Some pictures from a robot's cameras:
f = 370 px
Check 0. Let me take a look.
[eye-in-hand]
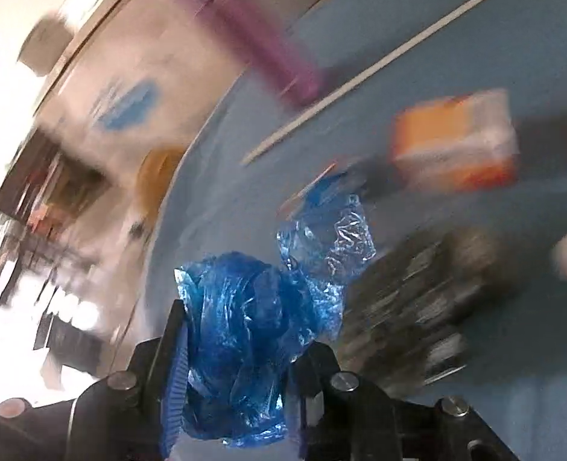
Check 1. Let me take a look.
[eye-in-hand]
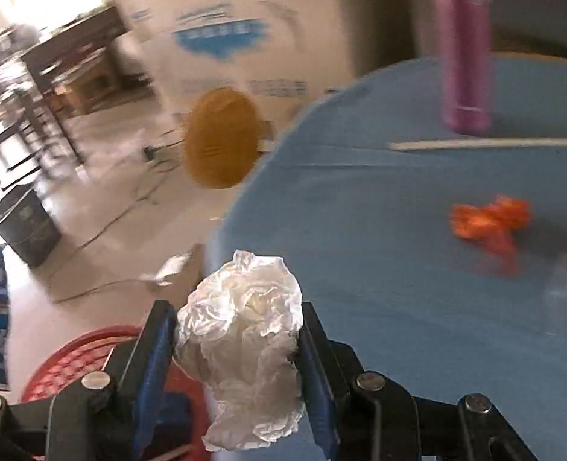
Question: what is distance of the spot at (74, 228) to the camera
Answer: 153.9 cm

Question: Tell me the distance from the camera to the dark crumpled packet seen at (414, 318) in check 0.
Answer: 19.5 cm

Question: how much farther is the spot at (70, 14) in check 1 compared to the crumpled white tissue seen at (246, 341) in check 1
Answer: 247.2 cm

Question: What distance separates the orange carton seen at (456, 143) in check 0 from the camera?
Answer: 22.9 cm

